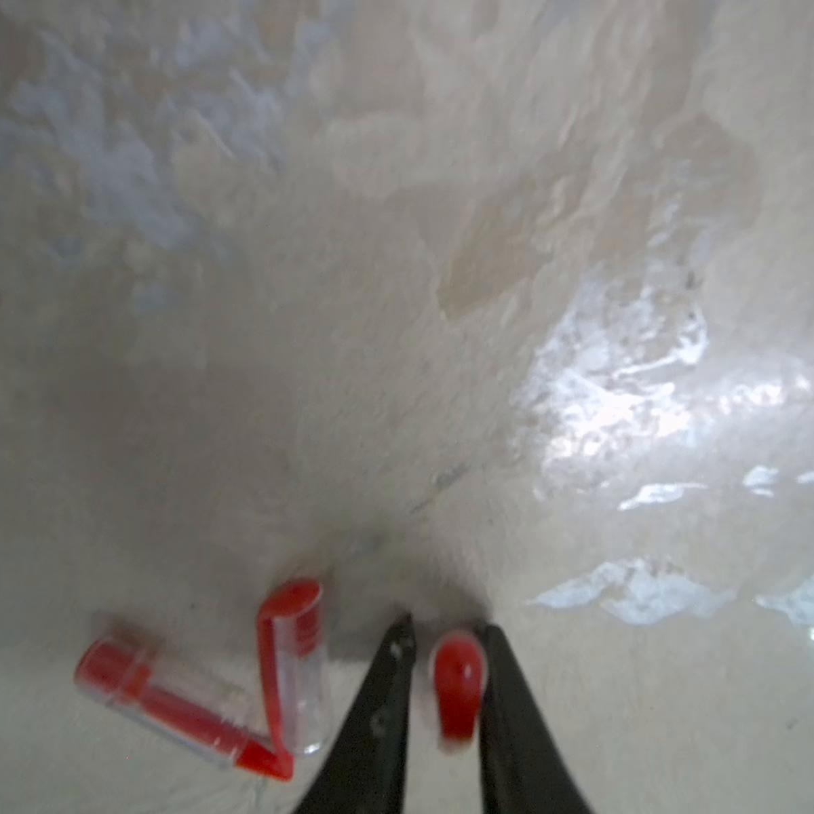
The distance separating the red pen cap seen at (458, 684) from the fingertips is 1.9 centimetres.
